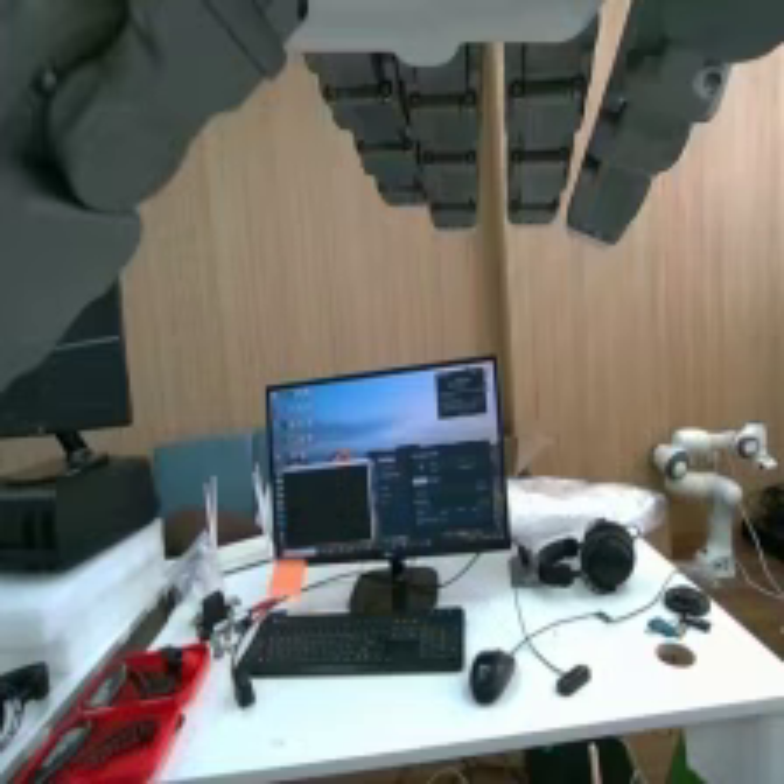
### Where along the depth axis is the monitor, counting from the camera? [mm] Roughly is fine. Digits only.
1077

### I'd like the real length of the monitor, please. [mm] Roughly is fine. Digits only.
531

